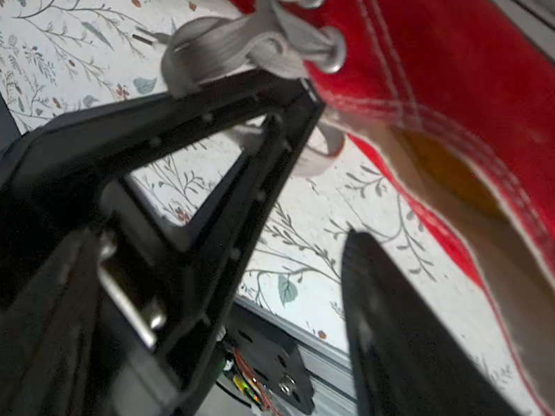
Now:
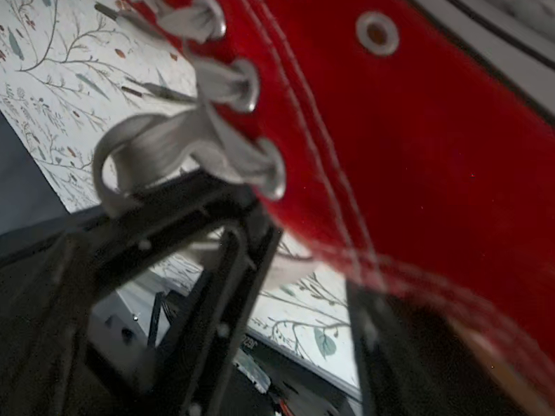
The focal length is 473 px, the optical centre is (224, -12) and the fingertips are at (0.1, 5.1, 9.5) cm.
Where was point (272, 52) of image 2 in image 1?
out of view
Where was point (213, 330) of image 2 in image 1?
[252, 196]
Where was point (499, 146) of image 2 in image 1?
[502, 52]
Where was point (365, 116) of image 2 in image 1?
[408, 22]
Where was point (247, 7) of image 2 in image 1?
out of view
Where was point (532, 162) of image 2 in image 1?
[524, 65]
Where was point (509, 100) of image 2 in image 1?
[509, 25]
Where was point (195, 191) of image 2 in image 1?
[250, 82]
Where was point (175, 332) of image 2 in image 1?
[212, 202]
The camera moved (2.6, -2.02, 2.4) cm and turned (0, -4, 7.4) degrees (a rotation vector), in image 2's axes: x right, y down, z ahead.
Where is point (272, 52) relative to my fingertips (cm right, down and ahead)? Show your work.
Same point in image 1: out of view, so can't triangulate
Estimated depth ≈ 9.0 cm
Right of the camera = (x − centre x) × depth / focal length = (272 − 224) × 9.0 / 473 = 0.9 cm
Down from the camera = (y − centre y) × depth / focal length = (52 − (-12)) × 9.0 / 473 = 1.2 cm
Offset = (right, down, depth) − fingertips = (0.9, 1.2, 9.0) − (0.1, 5.1, 9.5) = (0.8, -3.9, -0.5) cm
Between the fingers? no
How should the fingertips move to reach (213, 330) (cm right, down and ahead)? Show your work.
Same point in image 1: (252, 196)
Lens distortion: small
Without the rotation = (252, 196) rotated by (0, 4, -7.4) degrees = (312, 190)
Disparity in y = 190 − 330 = -140 px
Pixels from centre = 190 − (-12) = 202 px
Depth = (focal length × move down − pixels from centre × move ahead) / disparity = (473 × (-2.02) − 202 × 2.4) / (-140) = (-955.46 − 484.8) / (-140) = -1440.26 / (-140) = 10.3 cm
Right of the camera ≈ -0.2 cm
Down from the camera ≈ 7.0 cm
Offset = (right, down, depth) − fingertips = (-0.2, 7.0, 10.3) − (0.1, 5.1, 9.5) = (-0.3, 1.9, 0.8) cm
Between the fingers? no
